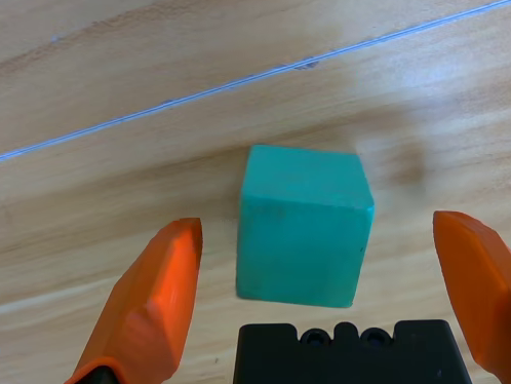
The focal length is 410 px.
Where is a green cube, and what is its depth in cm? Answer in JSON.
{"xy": [307, 203], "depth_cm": 11.8}
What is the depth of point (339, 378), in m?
0.070
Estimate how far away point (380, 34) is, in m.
0.132
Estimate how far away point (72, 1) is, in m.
0.128
